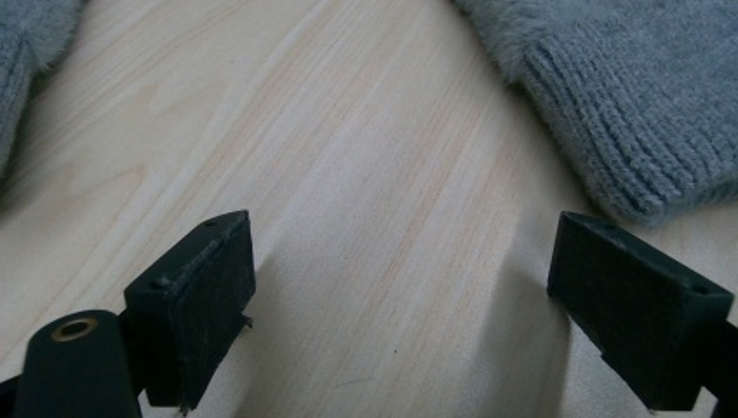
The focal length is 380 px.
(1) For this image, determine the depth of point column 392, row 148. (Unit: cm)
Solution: Approx. 12.7 cm.
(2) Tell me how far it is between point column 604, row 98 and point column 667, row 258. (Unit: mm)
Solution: Approx. 67 mm.
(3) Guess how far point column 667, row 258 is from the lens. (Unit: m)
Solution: Approx. 0.068 m.
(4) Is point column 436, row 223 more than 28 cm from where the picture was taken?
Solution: Nope.
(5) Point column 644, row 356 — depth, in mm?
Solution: Approx. 67 mm.
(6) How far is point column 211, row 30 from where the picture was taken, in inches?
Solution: Approx. 6.0 in.
